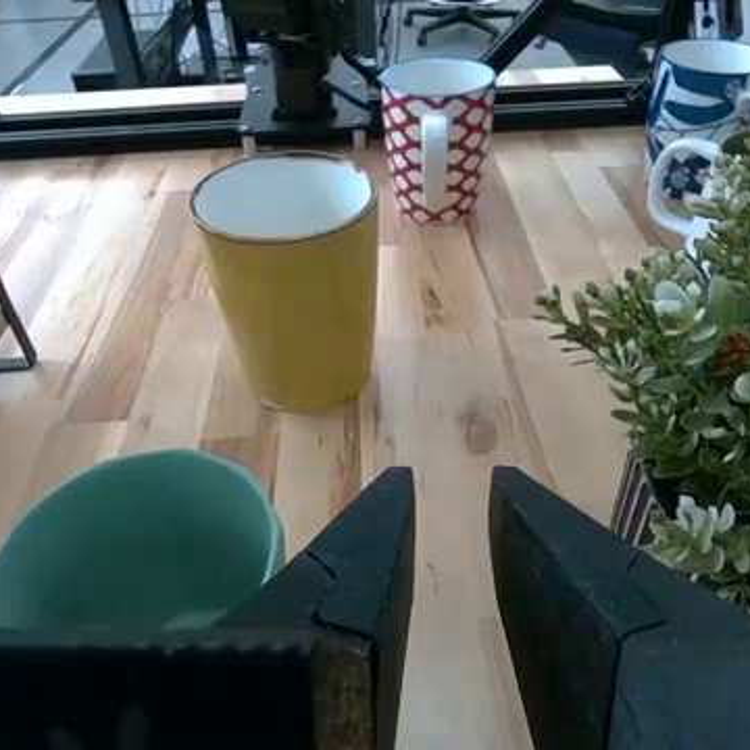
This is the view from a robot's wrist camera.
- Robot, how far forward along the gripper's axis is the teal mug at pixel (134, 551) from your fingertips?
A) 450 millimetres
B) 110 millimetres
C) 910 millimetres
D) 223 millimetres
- B
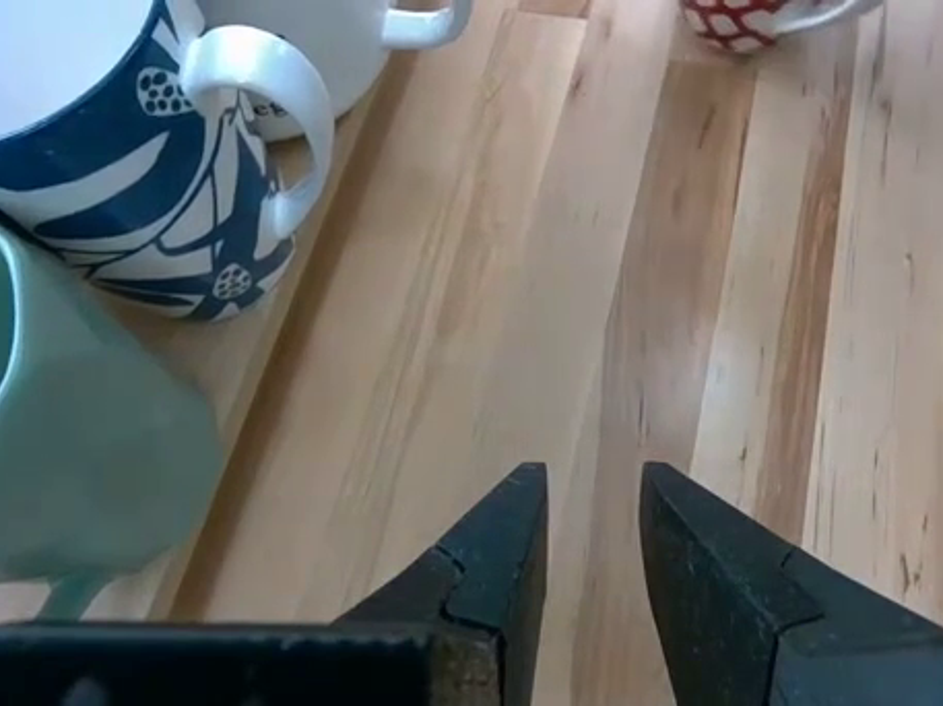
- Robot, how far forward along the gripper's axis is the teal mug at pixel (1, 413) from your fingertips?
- 23 millimetres
